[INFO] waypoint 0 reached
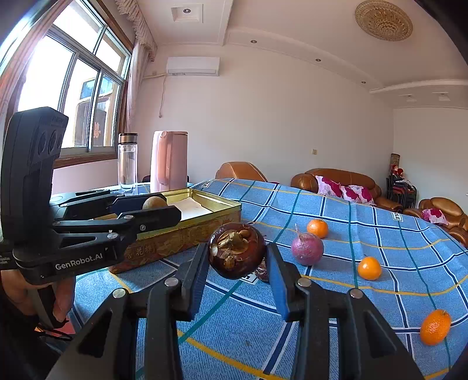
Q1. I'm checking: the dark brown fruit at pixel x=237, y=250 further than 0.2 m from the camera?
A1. no

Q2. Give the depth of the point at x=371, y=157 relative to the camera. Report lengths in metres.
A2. 2.98

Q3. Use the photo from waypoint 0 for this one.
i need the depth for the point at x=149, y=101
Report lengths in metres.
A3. 2.20

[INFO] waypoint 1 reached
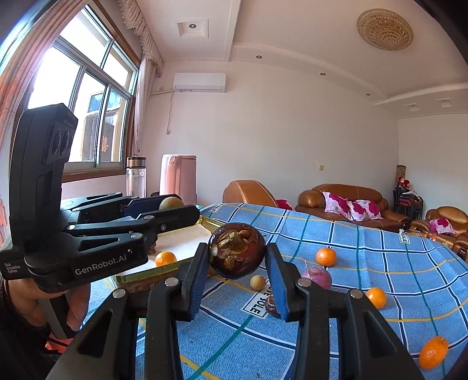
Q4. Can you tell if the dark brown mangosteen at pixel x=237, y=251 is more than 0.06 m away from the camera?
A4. yes

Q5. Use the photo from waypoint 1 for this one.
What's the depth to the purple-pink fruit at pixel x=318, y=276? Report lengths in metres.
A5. 0.23

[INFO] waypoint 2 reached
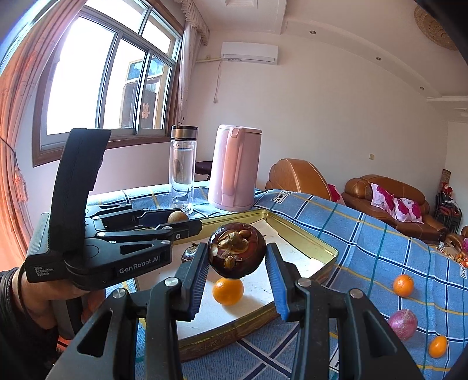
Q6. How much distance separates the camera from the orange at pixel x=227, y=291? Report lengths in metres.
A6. 0.19

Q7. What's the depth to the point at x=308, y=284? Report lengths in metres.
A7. 0.07

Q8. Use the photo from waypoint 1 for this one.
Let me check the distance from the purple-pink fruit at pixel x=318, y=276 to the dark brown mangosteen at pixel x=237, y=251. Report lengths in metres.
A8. 0.19

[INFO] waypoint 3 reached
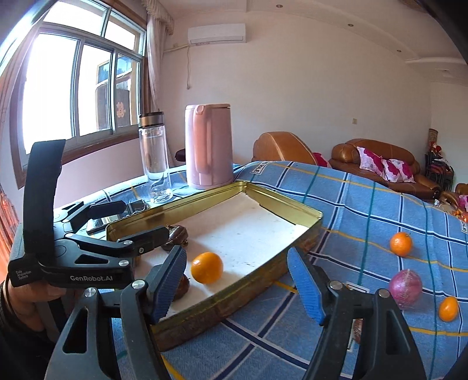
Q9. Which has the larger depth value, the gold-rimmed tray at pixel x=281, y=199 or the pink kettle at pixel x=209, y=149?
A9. pink kettle

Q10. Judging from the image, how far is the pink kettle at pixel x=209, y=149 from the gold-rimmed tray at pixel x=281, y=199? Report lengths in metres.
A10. 0.21

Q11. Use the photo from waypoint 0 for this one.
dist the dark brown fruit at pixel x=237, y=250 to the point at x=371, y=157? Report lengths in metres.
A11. 4.22

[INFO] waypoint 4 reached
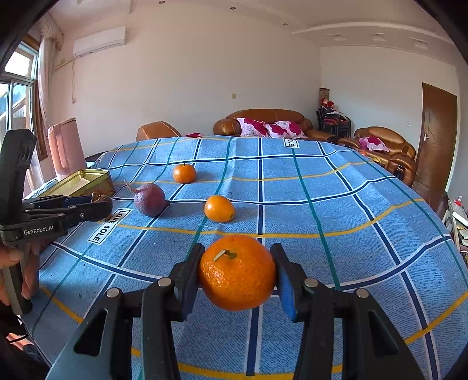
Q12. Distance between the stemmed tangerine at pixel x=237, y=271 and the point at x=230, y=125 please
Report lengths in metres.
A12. 2.67

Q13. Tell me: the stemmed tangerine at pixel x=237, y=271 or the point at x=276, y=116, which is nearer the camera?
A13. stemmed tangerine at pixel x=237, y=271

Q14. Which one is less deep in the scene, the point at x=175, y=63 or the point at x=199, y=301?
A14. point at x=199, y=301

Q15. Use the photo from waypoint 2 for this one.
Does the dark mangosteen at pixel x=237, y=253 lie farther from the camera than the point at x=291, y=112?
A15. no

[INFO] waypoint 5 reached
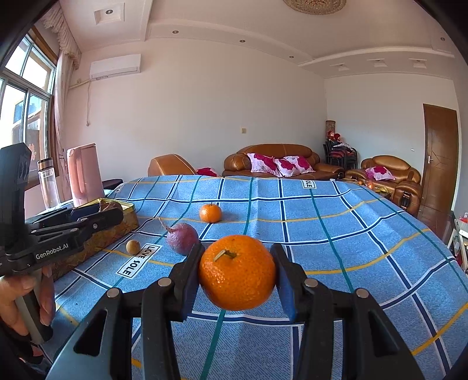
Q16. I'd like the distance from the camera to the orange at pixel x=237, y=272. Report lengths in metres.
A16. 0.08

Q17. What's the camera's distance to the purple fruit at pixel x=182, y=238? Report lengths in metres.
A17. 0.25

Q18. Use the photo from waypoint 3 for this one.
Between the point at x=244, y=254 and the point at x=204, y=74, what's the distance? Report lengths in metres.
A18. 2.59

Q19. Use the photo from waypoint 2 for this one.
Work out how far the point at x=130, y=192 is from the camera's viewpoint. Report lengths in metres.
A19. 0.45

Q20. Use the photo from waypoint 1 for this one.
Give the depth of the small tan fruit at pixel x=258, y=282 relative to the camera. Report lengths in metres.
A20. 0.26

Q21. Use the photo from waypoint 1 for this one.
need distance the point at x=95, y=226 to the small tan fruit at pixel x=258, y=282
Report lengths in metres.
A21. 0.24

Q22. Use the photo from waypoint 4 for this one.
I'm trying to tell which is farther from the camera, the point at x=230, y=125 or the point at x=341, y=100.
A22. point at x=341, y=100

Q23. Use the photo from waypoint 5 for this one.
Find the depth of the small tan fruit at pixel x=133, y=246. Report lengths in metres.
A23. 0.26

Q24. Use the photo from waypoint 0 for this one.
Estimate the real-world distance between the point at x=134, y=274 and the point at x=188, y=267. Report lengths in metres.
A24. 0.17

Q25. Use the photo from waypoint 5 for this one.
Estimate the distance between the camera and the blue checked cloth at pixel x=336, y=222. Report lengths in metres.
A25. 0.32

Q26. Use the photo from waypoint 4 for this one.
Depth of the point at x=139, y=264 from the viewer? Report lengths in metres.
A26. 0.17

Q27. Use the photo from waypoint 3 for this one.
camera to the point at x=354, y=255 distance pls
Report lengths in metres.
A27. 0.23

